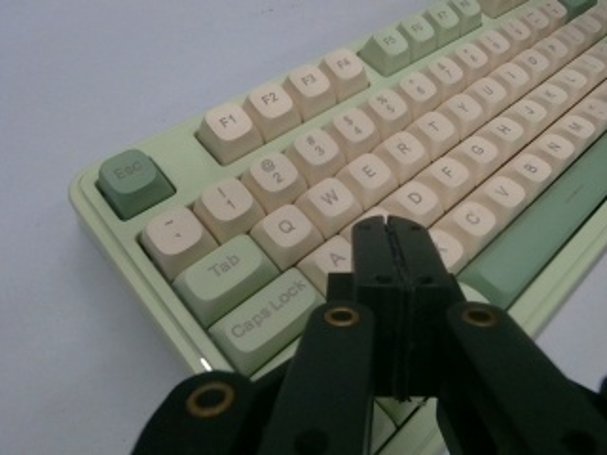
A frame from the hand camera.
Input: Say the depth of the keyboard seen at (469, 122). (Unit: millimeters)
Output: 166 mm
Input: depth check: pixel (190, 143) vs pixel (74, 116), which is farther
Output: Pixel (74, 116)
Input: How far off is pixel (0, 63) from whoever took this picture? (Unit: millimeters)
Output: 228 mm
